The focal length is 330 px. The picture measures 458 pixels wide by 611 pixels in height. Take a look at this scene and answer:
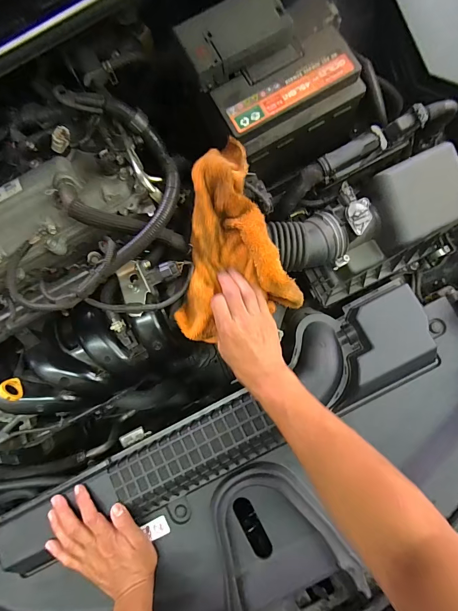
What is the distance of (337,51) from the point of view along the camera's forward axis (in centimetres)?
45.7

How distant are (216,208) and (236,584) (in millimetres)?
526

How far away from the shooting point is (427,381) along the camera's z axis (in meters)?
0.50

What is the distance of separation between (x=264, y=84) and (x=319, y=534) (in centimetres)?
63.4

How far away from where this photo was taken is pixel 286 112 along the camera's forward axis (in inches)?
18.27

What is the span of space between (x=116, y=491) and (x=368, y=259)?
1.715 feet

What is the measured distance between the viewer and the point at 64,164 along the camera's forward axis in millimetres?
476

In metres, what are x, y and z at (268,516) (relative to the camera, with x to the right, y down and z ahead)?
(0.057, 0.305, 0.481)

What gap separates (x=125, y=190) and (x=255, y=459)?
1.471 ft

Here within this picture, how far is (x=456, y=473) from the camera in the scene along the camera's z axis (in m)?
0.47

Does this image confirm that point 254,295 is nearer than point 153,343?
Yes

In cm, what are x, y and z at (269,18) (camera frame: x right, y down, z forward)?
(5.4, -38.1, 44.1)

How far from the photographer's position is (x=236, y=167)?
46.1 centimetres

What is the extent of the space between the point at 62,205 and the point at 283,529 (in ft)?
1.82

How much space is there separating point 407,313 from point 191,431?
36.2 cm

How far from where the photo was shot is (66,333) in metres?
0.55

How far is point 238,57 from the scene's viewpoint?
0.45 meters

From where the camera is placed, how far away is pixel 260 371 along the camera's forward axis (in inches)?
17.59

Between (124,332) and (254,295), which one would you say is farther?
(124,332)

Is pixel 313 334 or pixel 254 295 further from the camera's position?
pixel 313 334

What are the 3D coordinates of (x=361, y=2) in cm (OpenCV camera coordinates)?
(20.4, -46.6, 51.2)
